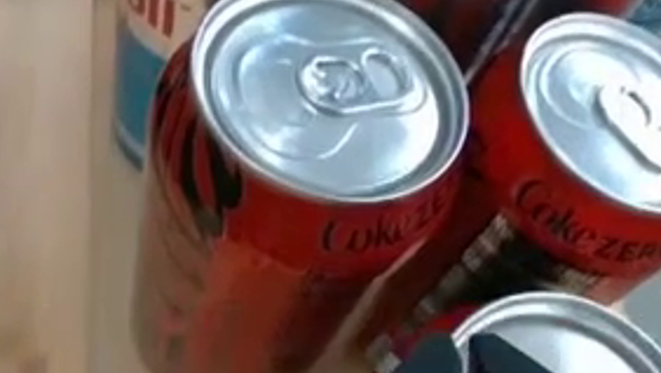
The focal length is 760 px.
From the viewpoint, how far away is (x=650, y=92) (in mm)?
171

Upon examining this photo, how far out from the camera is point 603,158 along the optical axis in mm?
156

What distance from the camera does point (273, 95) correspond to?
142mm

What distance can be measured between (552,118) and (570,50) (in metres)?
0.023

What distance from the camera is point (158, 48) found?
0.693 feet

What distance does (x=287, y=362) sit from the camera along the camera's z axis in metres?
0.184

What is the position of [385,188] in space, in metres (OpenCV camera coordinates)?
(0.010, 0.001, 0.138)

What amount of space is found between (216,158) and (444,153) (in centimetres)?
4.2

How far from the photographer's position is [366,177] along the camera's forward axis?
0.138 metres

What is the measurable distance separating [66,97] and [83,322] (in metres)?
0.136

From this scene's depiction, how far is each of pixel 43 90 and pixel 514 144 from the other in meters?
0.353

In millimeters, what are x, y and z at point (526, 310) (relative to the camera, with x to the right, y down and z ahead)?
(34, 22, 130)

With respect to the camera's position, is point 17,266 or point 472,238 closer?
point 472,238

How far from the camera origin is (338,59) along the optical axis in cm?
14.9

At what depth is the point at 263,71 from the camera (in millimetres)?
144

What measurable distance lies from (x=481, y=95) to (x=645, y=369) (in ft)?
0.227

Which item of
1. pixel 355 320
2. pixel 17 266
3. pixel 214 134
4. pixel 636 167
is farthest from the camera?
pixel 17 266

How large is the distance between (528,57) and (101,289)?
290mm

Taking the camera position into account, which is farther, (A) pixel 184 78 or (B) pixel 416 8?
(B) pixel 416 8

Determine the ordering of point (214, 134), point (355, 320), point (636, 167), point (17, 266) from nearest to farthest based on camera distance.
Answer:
point (214, 134)
point (636, 167)
point (355, 320)
point (17, 266)

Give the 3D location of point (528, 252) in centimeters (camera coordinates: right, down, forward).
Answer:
(4.4, 1.5, 16.6)

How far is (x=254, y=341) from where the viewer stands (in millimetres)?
168
